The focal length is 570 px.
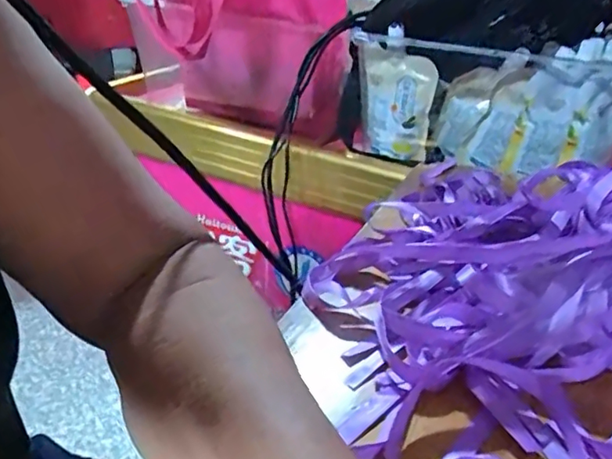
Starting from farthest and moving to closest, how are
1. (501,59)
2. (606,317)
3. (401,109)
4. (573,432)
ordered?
1. (401,109)
2. (501,59)
3. (606,317)
4. (573,432)

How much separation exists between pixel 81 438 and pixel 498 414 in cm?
20.1

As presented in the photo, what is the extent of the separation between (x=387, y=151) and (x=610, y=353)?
382 millimetres

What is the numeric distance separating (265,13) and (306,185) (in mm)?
192

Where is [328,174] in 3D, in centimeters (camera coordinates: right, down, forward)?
(2.4, -5.9, 61.5)

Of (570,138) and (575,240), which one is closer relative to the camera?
(575,240)

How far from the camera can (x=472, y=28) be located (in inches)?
30.00

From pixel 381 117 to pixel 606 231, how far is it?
0.319m

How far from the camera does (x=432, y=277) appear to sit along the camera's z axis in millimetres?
337

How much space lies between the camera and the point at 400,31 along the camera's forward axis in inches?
22.47

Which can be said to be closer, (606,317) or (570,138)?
(606,317)

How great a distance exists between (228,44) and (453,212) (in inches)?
14.90

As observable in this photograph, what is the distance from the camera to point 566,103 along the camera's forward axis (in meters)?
0.539

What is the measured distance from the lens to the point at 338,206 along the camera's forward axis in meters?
0.609

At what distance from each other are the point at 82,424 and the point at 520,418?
0.209 m

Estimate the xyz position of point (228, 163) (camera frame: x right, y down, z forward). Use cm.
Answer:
(-9.1, -7.9, 68.4)

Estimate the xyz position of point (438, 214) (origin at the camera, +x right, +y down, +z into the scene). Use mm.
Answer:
(96, -11, 411)

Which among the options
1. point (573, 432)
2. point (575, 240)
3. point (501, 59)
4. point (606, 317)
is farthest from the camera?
point (501, 59)

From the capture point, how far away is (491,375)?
0.267 metres

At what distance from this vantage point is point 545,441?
0.245m

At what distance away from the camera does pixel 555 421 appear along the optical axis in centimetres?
25.1

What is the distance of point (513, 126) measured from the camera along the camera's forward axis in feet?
1.843
